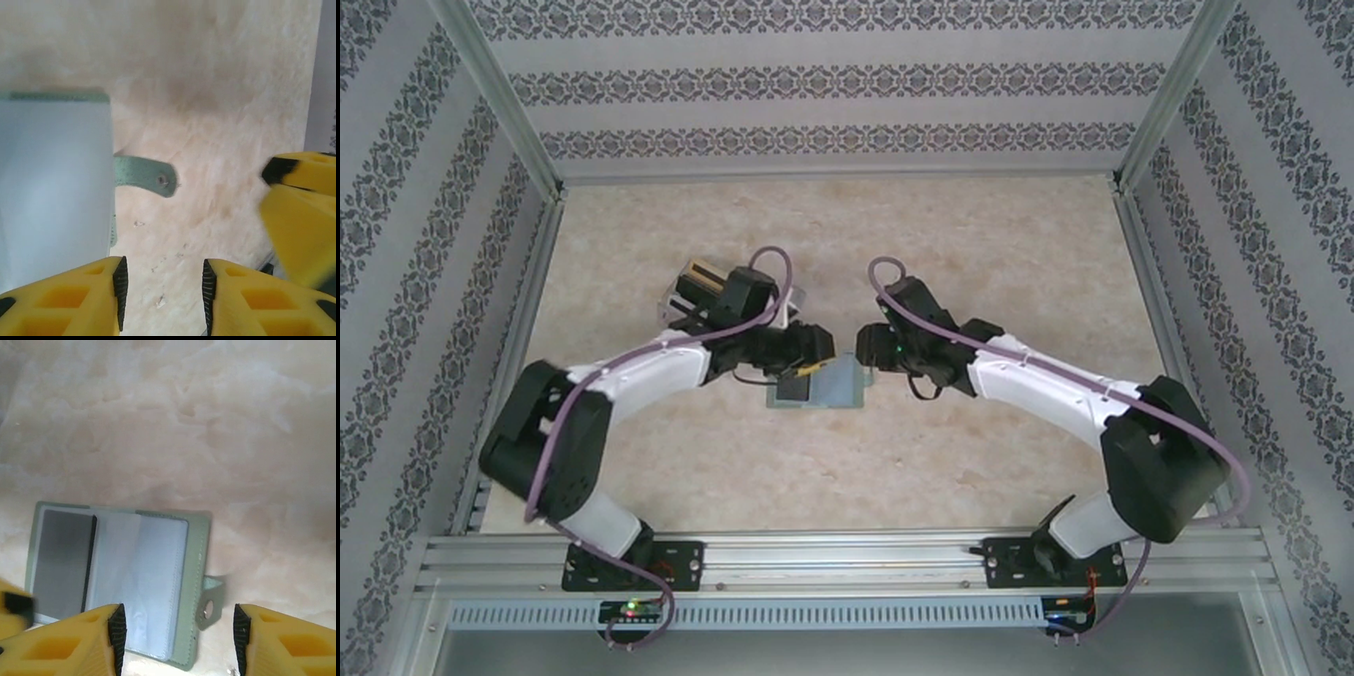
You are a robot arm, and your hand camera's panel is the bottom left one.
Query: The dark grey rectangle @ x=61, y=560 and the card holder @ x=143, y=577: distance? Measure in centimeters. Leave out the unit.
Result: 8.0
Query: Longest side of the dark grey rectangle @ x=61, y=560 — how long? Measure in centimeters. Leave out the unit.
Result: 8.9
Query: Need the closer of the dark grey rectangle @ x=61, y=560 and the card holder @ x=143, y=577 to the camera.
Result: card holder
